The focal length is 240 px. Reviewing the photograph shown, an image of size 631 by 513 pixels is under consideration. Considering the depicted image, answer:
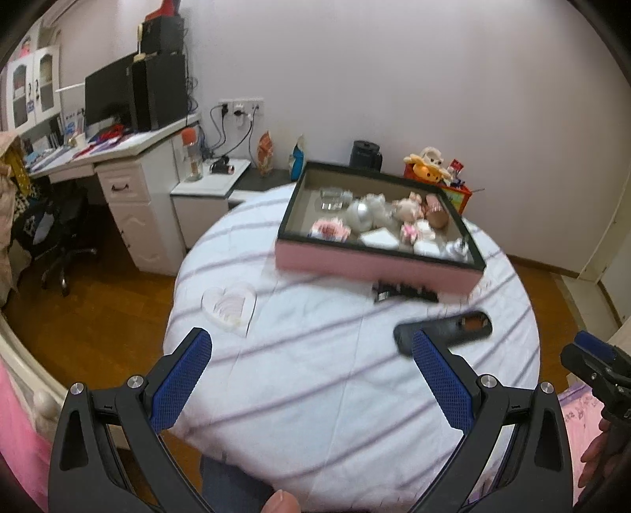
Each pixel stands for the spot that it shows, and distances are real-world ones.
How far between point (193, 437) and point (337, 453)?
15.0 centimetres

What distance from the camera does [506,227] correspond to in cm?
134.3

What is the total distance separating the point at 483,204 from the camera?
1.267m

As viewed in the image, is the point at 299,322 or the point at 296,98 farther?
the point at 296,98

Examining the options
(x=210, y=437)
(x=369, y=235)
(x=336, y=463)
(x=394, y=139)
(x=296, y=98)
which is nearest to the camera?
(x=336, y=463)

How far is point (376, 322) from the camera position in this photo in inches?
10.37

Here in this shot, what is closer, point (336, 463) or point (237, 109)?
point (336, 463)

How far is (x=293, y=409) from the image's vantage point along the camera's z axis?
7.35 inches

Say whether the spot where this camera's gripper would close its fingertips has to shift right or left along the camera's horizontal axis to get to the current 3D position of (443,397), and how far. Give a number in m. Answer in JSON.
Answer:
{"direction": "right", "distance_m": 0.052}

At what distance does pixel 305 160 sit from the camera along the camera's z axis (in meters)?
1.234

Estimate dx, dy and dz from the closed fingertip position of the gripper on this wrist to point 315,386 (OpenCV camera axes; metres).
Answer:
(0.005, 0.083, 0.073)

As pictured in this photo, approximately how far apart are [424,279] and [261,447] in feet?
0.879

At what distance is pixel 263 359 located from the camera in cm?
22.0

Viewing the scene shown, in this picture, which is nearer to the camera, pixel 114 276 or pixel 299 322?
pixel 299 322

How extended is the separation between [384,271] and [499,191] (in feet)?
4.969

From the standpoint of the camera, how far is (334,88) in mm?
966

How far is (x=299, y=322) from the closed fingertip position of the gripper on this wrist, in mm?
129

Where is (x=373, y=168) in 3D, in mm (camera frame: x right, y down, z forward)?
(302, -433, 1074)

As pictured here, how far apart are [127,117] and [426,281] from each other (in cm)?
160.6

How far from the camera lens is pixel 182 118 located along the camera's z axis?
3.157 feet

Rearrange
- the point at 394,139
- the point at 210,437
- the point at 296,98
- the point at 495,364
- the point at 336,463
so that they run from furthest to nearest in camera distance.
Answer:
the point at 394,139
the point at 296,98
the point at 495,364
the point at 210,437
the point at 336,463

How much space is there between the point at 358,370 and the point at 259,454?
125 mm

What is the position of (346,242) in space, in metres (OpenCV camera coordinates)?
(0.041, -0.019, 0.276)

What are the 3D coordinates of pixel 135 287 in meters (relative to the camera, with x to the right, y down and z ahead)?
(-0.973, 0.154, 1.096)

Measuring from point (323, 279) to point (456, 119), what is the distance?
126.7 cm

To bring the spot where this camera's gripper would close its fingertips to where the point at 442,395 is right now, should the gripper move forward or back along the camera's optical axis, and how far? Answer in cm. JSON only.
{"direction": "back", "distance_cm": 5.7}

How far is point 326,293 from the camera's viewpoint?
0.289 m
